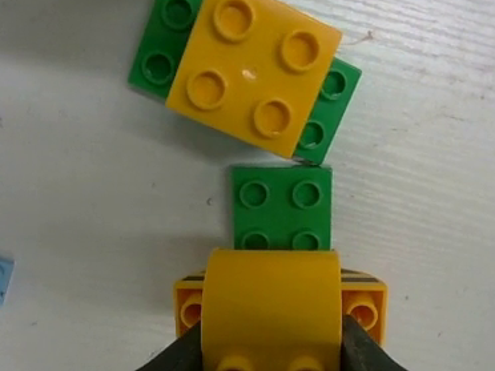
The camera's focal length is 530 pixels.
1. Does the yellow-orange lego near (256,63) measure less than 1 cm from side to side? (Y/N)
N.
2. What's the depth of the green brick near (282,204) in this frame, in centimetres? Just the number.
16.5
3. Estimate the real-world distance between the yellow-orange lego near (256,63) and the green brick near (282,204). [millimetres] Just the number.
55
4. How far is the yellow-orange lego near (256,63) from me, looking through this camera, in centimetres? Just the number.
11.7
